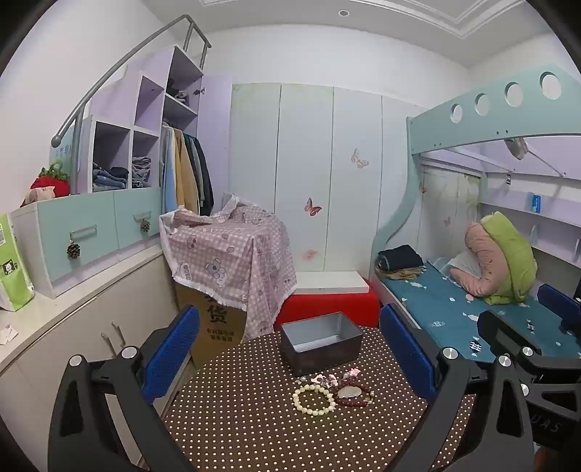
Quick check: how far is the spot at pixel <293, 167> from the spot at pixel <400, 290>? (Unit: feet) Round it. 4 feet
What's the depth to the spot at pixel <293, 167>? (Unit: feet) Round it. 5 feet
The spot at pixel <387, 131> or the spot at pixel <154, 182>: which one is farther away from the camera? The spot at pixel <387, 131>
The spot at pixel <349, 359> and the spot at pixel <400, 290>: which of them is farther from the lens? The spot at pixel <400, 290>
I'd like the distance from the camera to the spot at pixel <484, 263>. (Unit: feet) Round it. 4 feet
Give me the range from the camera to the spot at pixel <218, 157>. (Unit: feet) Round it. 5 feet
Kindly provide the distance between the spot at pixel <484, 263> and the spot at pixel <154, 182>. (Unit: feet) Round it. 7 feet
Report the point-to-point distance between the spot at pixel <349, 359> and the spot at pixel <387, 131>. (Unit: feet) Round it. 6 feet
